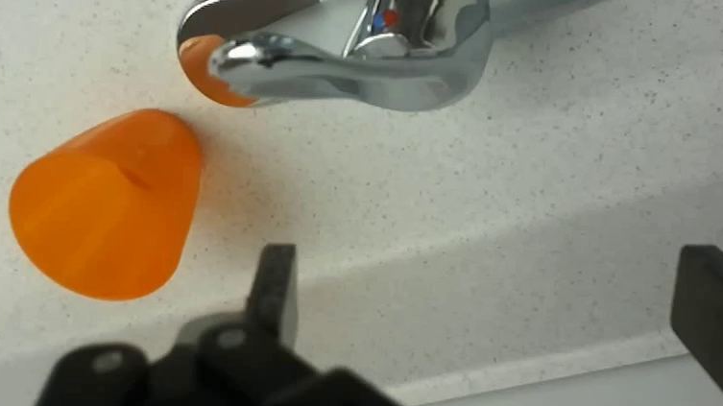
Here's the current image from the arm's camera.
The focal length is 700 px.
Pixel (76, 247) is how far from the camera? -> About 33.5 centimeters.
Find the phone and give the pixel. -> This photo doesn't show any phone.
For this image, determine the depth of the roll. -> I can't see the roll here.
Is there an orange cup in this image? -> Yes.
